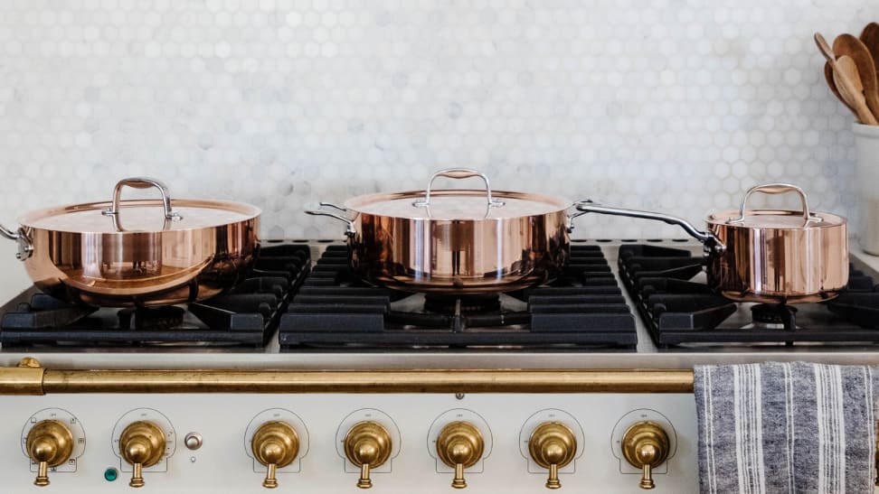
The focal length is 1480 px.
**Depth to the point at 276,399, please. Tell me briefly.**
From the lens, the point at 276,399 is about 5.1 feet away.

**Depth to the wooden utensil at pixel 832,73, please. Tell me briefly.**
From the lens, the wooden utensil at pixel 832,73 is about 6.4 feet away.

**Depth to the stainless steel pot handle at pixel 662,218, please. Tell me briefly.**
From the lens, the stainless steel pot handle at pixel 662,218 is about 5.6 feet away.

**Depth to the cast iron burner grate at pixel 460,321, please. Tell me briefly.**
From the lens, the cast iron burner grate at pixel 460,321 is about 5.4 feet away.

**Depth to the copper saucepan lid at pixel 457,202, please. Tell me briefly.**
From the lens, the copper saucepan lid at pixel 457,202 is about 5.9 feet away.

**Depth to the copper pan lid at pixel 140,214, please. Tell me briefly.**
From the lens, the copper pan lid at pixel 140,214 is about 5.7 feet away.

